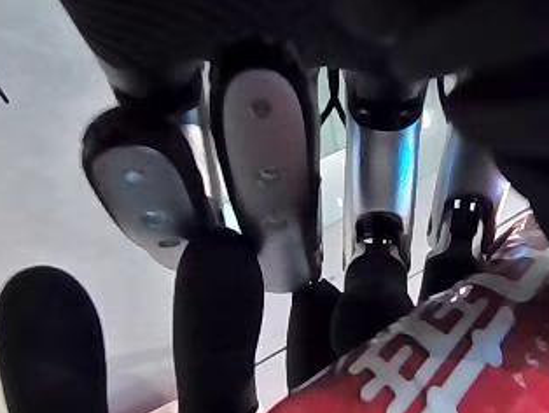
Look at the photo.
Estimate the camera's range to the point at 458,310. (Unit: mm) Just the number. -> 85
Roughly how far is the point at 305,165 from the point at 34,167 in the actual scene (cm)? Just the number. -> 52.0
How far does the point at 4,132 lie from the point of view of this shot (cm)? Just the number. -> 54.4
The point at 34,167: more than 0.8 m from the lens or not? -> Nope.
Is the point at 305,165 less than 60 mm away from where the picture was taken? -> Nope.
